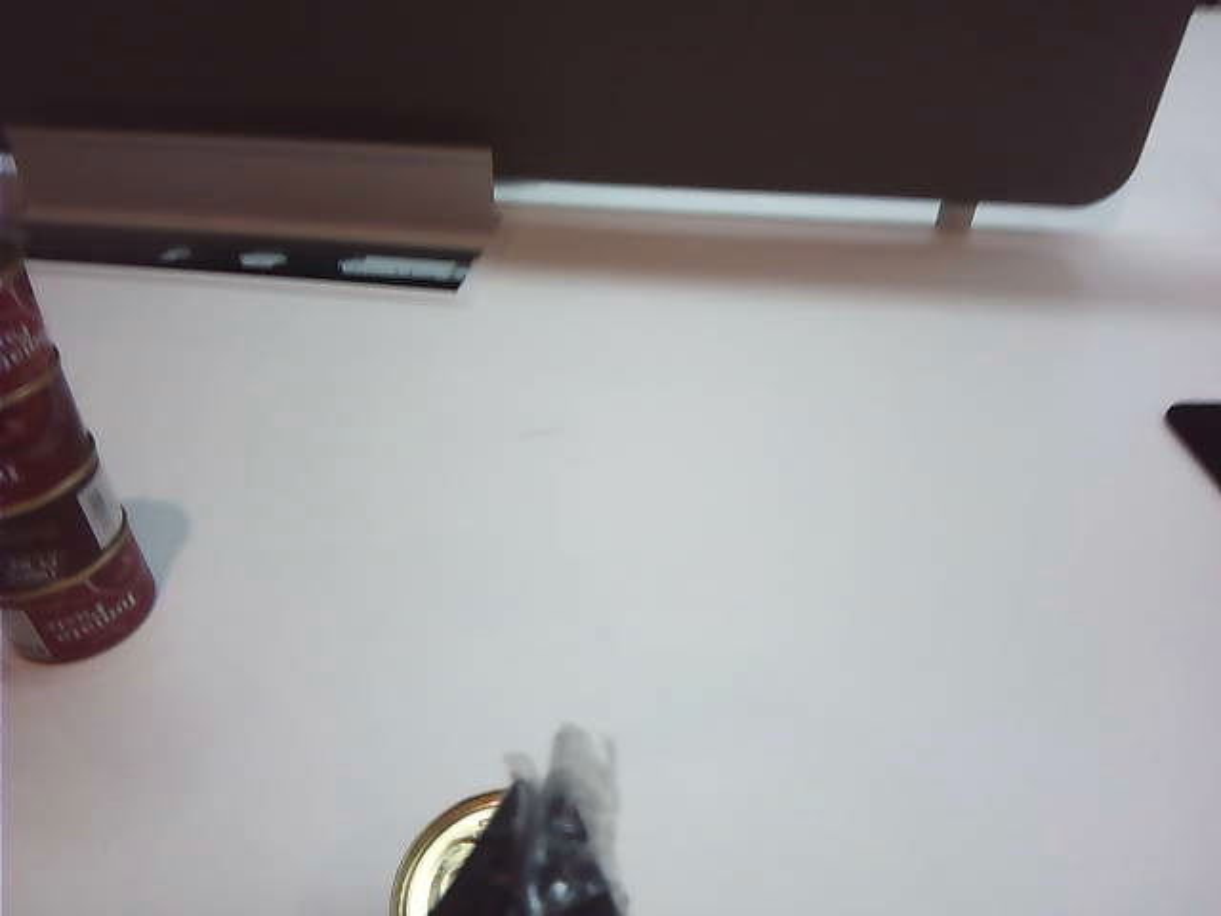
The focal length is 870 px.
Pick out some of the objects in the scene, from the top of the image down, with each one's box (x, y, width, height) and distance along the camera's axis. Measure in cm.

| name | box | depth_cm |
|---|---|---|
| dark brown panel | [0, 0, 1194, 204] | 54.5 |
| dark red can | [0, 246, 53, 149] | 26.6 |
| dark red can | [0, 355, 92, 158] | 28.0 |
| dark red can | [0, 454, 124, 139] | 29.4 |
| dark red can | [0, 519, 156, 143] | 31.6 |

